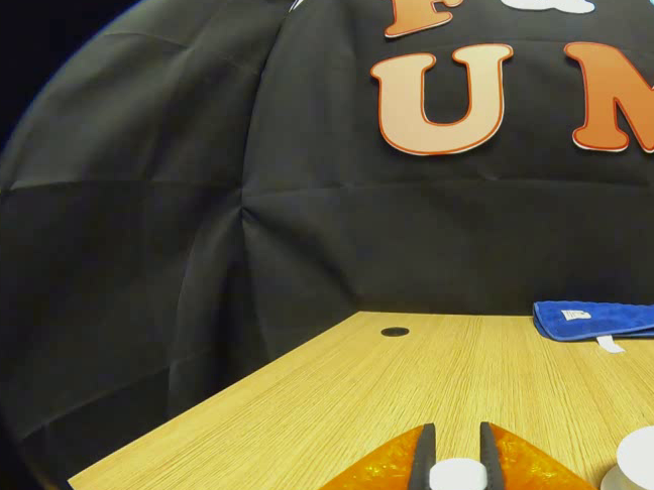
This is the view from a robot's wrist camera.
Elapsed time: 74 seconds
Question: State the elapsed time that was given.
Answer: 74 seconds

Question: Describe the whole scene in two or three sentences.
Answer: A light wooden table stands in front of a black fabric backdrop decorated with large orange, cream and white cut-out letters. A folded blue cloth lies near the back of the table, and a round white object sits at the right edge. Orange gripper fingers with dark inner edges reach in from the bottom, with a white round object between them.

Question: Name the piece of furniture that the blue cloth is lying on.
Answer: The wooden table

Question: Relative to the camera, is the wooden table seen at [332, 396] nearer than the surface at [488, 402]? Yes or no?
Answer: No.

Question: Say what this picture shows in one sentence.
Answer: A gripper with orange fingers is held over a wooden table, with a black backdrop bearing large letters behind it.

